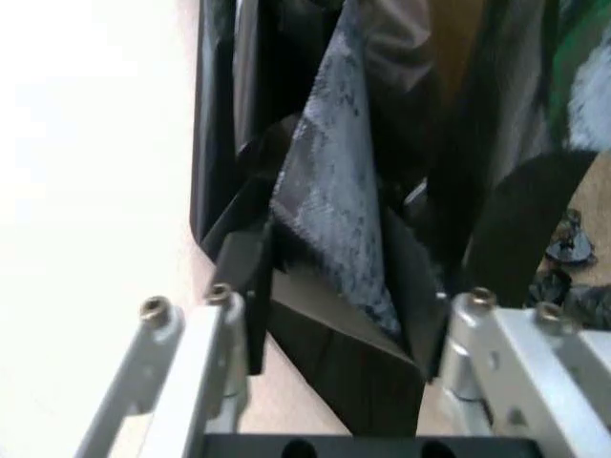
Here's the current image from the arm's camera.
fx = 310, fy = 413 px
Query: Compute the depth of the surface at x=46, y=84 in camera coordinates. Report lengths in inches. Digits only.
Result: 7.4
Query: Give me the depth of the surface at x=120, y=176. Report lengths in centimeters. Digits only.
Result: 20.8
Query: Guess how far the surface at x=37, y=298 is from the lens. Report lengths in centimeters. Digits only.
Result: 18.2
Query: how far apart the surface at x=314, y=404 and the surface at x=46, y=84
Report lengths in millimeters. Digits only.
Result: 267
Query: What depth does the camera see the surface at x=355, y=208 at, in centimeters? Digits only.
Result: 11.2
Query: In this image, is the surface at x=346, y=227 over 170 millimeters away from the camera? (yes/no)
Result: No.
